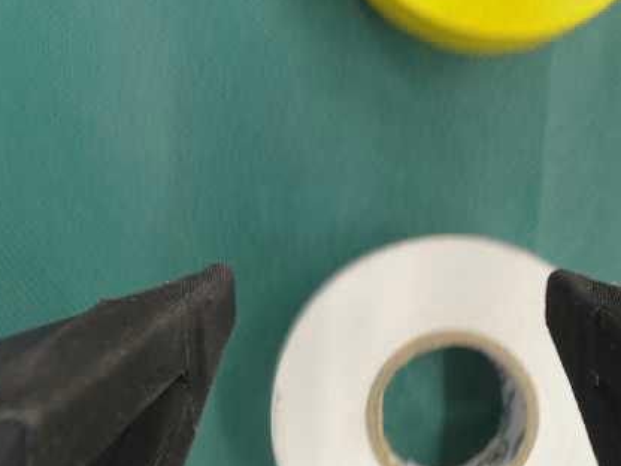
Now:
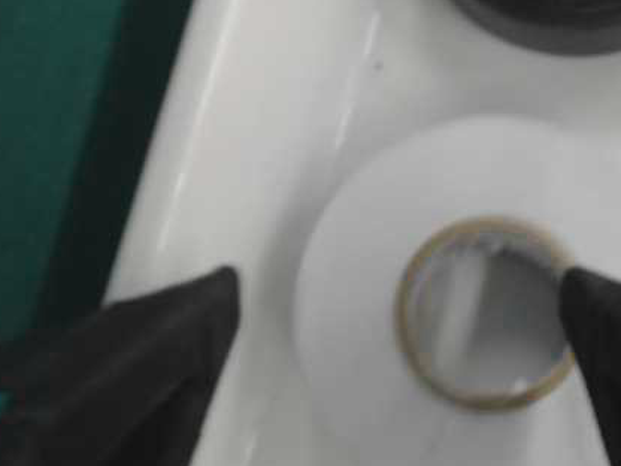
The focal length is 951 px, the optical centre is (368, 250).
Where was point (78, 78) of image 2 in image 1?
out of view
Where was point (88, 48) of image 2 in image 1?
out of view
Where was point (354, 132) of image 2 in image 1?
out of view
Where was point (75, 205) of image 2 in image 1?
out of view
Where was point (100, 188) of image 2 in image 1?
out of view
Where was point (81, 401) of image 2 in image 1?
on the gripper
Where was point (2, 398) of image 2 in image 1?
on the gripper
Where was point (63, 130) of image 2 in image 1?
out of view
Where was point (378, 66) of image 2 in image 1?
out of view
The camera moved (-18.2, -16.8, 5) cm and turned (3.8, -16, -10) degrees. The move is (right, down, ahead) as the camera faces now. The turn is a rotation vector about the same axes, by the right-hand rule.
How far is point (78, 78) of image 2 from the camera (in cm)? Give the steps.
In image 1: out of view, so can't triangulate
Estimated depth ≈ 21.6 cm
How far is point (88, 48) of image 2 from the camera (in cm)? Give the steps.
In image 1: out of view, so can't triangulate
Estimated depth ≈ 21.7 cm
